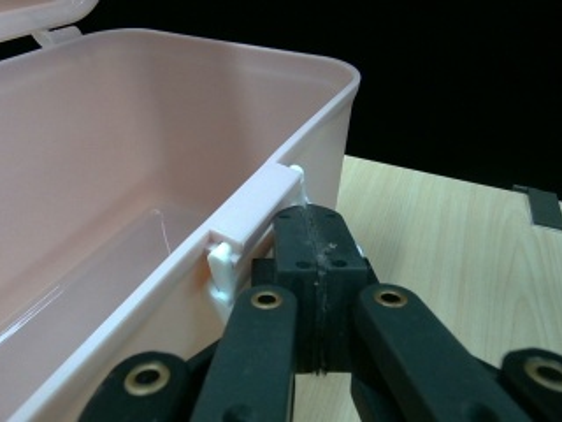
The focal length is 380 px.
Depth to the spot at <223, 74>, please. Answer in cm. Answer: 20.9 cm
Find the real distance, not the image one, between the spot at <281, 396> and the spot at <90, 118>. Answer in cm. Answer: 22.5 cm
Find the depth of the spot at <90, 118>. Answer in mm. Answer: 225 mm
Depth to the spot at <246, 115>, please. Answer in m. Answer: 0.217 m
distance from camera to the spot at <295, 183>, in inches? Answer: 3.7 in
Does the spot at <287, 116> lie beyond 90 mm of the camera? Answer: yep
